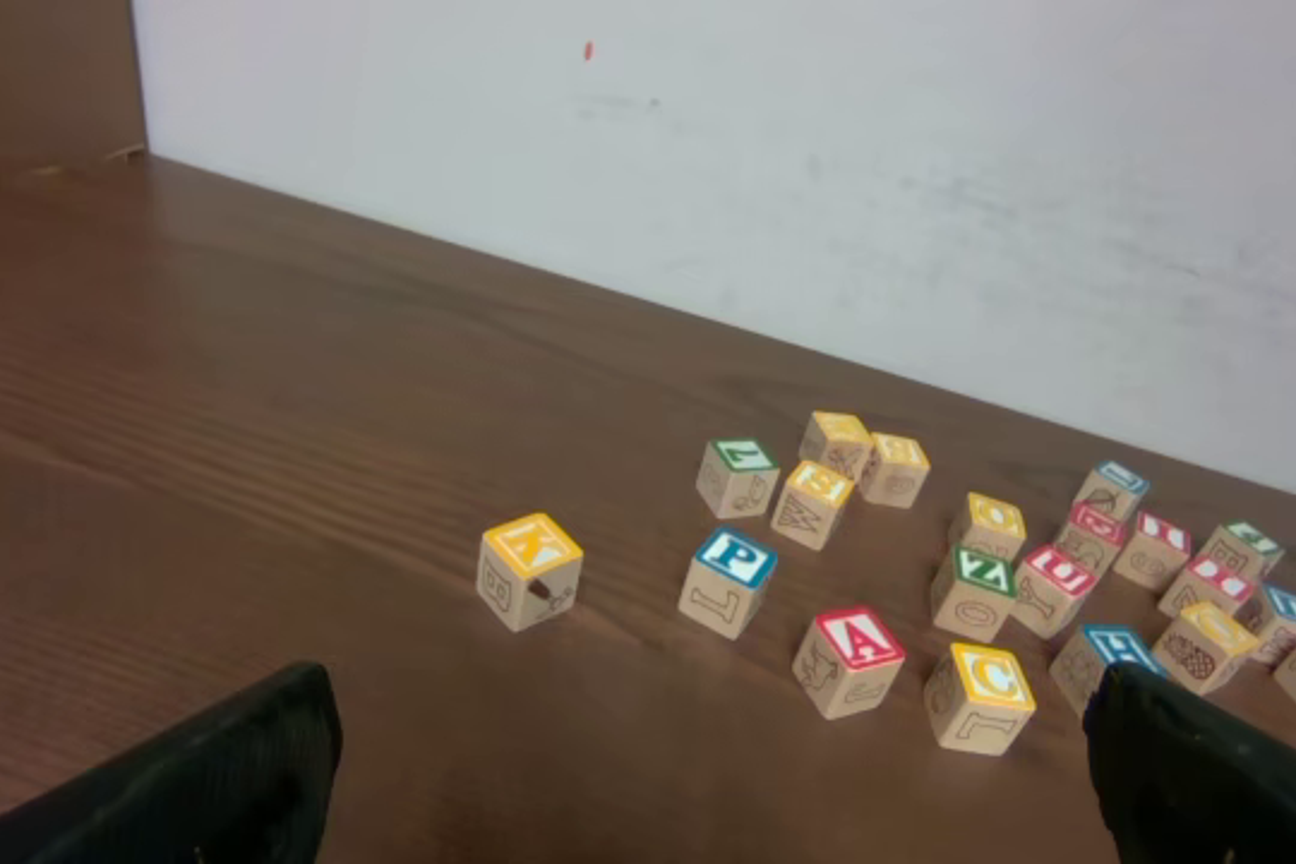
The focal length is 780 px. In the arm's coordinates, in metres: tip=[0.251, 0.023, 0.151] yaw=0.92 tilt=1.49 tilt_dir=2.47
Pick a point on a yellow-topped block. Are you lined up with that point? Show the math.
Yellow-topped block: at (985, 692)
Going straight down, the gripper lands: below the image
Offset right in the image ≈ 0.148 m
Offset up in the image ≈ 0.144 m
Image right, in the arm's axes = (cos(yaw), sin(yaw)) = (cos(0.92), sin(0.92)) = (0.606, 0.796)
Image up, in the arm's axes = (-sin(yaw), cos(yaw)) = (-0.796, 0.606)
Move = offset right × image right + offset up × image up = 0.148 × (0.606, 0.796) + 0.144 × (-0.796, 0.606) = (-0.025, 0.205) m
Goal = tip + move = (0.251, 0.023) + (-0.025, 0.205) = (0.226, 0.228) m
Length of the move = √((-0.025)² + 0.205²) = 0.207 m
Lined up (within 0.02 m)? 0.207 ≥ 0.02, so no
